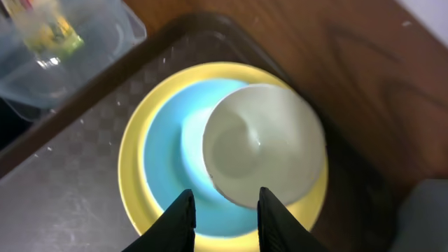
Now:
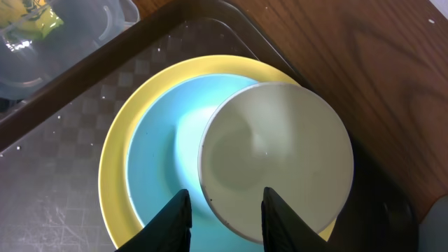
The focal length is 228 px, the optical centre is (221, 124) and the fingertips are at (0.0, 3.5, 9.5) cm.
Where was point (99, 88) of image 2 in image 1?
[114, 95]
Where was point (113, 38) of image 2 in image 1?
[124, 52]
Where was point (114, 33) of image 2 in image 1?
[125, 48]
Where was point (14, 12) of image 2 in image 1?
[45, 36]
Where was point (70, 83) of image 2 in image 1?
[90, 92]
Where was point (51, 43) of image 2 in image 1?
[73, 60]
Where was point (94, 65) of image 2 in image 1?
[110, 76]
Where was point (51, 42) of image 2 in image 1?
[73, 59]
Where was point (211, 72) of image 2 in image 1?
[210, 77]
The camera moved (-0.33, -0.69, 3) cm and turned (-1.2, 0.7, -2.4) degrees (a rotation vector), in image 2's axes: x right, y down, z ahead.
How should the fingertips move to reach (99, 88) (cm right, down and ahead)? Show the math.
Same point in image 1: (114, 95)
Lens distortion: small
With the camera's turn undone = (114, 95) rotated by (1.2, -0.7, 2.4) degrees = (112, 85)
Parallax in x = 112 − 99 = 13 px
Pixels from centre = 112 − 221 = -109 px
Depth = (focal length × move right − pixels from centre × move ahead) ÷ parallax = (228 × (-0.33) − (-109) × 3) ÷ 13 = (-75.24 − (-327)) ÷ 13 = 251.76 ÷ 13 = 19.4 cm
Right of the camera ≈ -10.6 cm
Down from the camera ≈ -3.1 cm
From the fingertips = (right, down, depth) − fingertips = (-10.6, -3.1, 19.4) − (0.0, 3.5, 9.5) = (-10.6, -6.6, 9.9) cm
If I closed now, would that point be between the fingertips? no
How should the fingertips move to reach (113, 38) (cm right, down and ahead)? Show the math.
Same point in image 1: (124, 52)
Lens distortion: small, but the parallax is too slight for a reliable depth
Depth ≈ 19.2 cm
Right of the camera ≈ -9.3 cm
Down from the camera ≈ -7.4 cm
From the fingertips = (right, down, depth) − fingertips = (-9.3, -7.4, 19.2) − (0.0, 3.5, 9.5) = (-9.3, -10.9, 9.7) cm
If I closed now, would that point be between the fingertips? no
